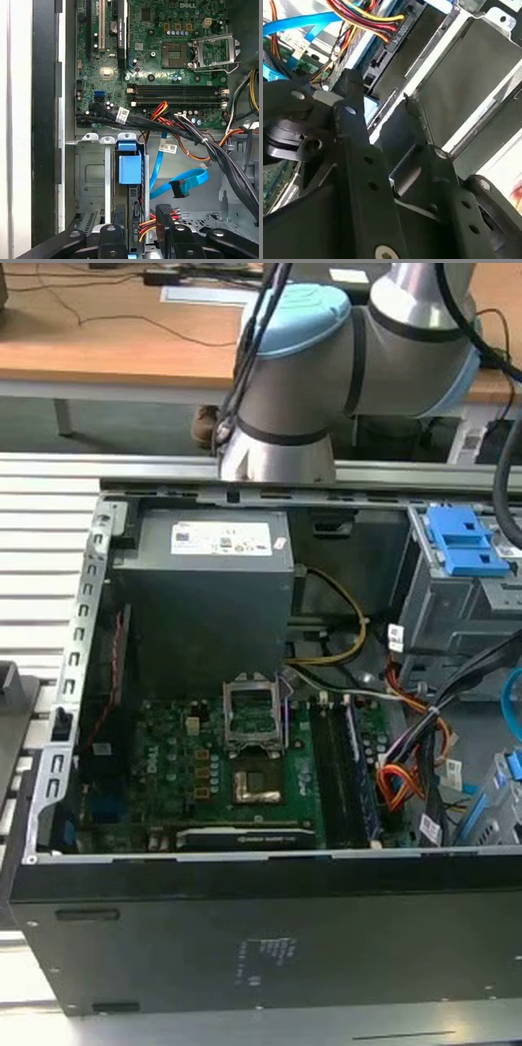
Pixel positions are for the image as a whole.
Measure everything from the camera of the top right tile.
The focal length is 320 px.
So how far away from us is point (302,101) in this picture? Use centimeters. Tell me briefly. Point (302,101) sits 10.5 cm from the camera.
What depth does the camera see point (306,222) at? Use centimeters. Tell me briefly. From the lens, point (306,222) is about 6.9 cm away.
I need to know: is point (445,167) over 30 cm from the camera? No
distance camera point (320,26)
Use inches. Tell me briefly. Relative to the camera, point (320,26) sits at a depth of 10.6 in.
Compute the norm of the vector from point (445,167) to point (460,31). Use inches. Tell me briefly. The real-world distance between point (445,167) and point (460,31) is approximately 9.7 in.
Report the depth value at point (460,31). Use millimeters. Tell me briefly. The z-distance from the camera to point (460,31) is 331 mm.
